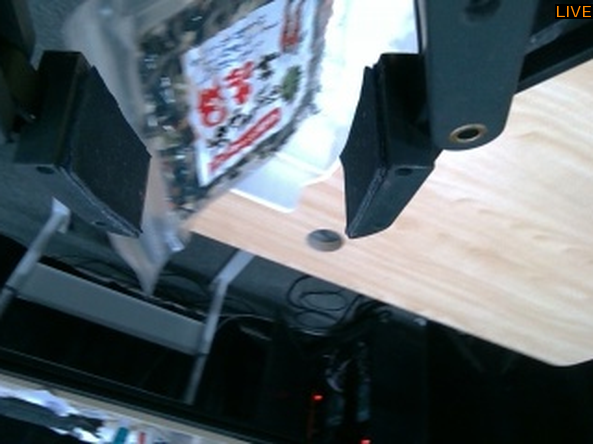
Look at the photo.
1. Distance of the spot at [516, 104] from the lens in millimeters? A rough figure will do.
364 mm.
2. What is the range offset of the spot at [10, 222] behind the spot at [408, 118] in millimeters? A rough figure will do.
1680 mm.
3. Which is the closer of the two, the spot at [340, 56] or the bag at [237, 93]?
The bag at [237, 93].
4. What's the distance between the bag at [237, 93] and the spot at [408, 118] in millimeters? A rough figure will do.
189 mm.
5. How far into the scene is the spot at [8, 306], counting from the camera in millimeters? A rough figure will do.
1495 mm.
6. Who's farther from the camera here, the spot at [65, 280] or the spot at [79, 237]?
The spot at [79, 237].
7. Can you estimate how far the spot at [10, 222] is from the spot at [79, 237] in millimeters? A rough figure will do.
324 mm.
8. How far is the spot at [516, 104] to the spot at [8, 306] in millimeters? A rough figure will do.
1779 mm.
